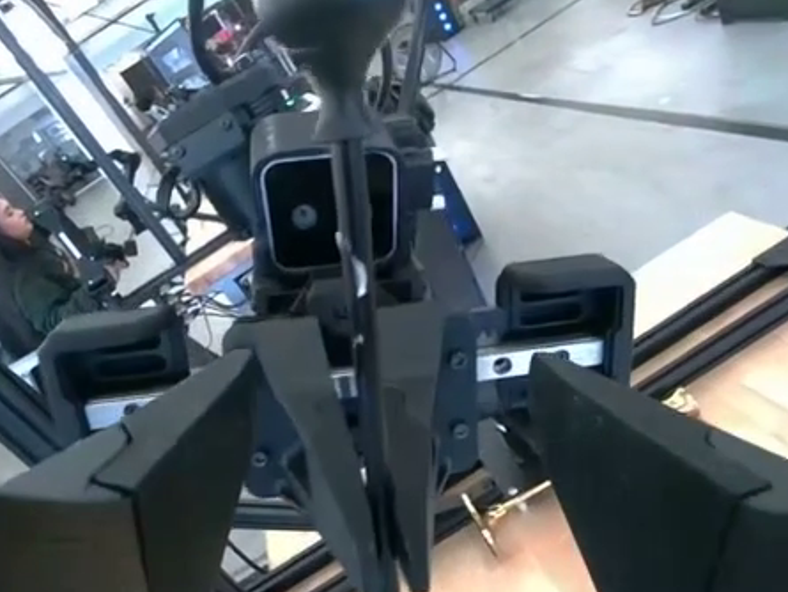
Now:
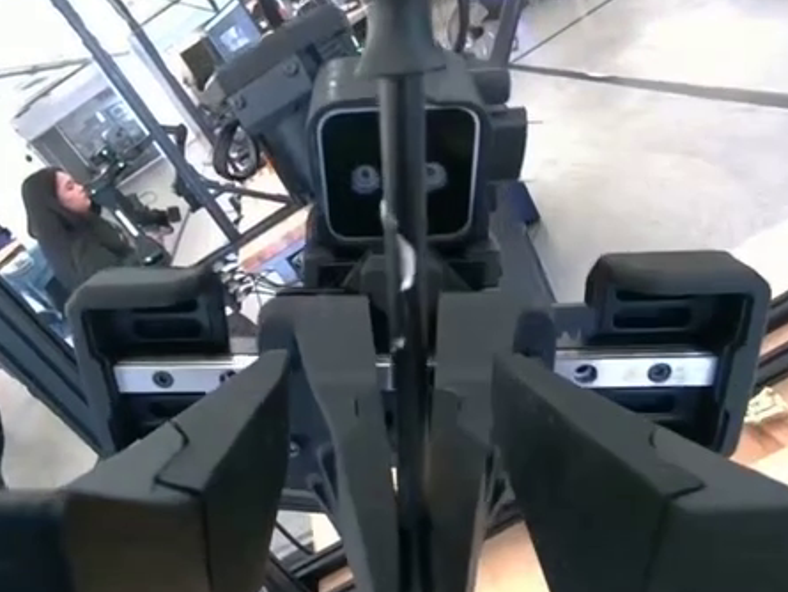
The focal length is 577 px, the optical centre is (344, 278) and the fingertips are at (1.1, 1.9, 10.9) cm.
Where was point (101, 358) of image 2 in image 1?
[74, 399]
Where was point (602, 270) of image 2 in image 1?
[507, 277]
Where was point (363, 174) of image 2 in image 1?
[301, 212]
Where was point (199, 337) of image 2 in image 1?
[163, 371]
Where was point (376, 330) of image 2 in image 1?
[327, 345]
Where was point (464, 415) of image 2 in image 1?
[409, 405]
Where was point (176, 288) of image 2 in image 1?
[140, 327]
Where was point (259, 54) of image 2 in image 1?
[196, 110]
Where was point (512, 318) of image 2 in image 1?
[439, 324]
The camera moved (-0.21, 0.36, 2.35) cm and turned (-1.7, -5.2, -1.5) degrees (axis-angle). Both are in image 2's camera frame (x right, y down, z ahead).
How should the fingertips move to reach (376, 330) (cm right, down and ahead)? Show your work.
Match in image 1: (327, 345)
Lens distortion: small
Corrected for the turn = (327, 345) rotated by (1.7, 5.2, 1.5) degrees = (378, 328)
Parallax in x = 378 - 376 = 2 px, too small to triangulate
Estimated depth ≈ 16.3 cm
Right of the camera = (x - centre x) · depth / focal length = (376 - 344) · 16.3 / 577 = 0.9 cm
Down from the camera = (y - centre y) · depth / focal length = (330 - 278) · 16.3 / 577 = 1.5 cm
Offset = (right, down, depth) - fingertips = (0.9, 1.5, 16.3) - (1.1, 1.9, 10.9) = (-0.2, -0.4, 5.4) cm
If I closed now, would that point be between the fingertips? no
